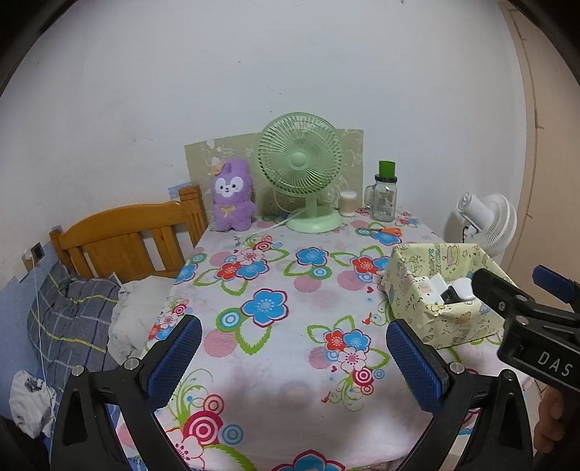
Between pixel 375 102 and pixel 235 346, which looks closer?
pixel 235 346

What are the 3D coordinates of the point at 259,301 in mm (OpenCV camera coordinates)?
(-59, 88, 395)

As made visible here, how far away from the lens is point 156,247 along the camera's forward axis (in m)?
0.766

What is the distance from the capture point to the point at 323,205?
76.5 centimetres

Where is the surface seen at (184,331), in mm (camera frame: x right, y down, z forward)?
(-50, 36, 90)

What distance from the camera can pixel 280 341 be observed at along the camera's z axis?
0.316m

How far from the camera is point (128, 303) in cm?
47.6

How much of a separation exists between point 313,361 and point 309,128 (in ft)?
1.515

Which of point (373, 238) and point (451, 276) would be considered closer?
point (451, 276)

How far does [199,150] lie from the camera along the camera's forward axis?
0.632m

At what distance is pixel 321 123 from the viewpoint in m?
0.441

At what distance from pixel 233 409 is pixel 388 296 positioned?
0.299 m

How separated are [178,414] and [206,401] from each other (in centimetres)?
4.6

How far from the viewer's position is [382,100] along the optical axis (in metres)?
0.579

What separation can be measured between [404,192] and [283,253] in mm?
552

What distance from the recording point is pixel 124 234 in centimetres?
70.6

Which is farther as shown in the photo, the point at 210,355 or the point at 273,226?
the point at 273,226

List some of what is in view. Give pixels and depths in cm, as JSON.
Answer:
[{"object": "wooden headboard", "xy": [131, 236], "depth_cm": 71.4}, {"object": "flowered tablecloth", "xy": [276, 312], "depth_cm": 37.1}]
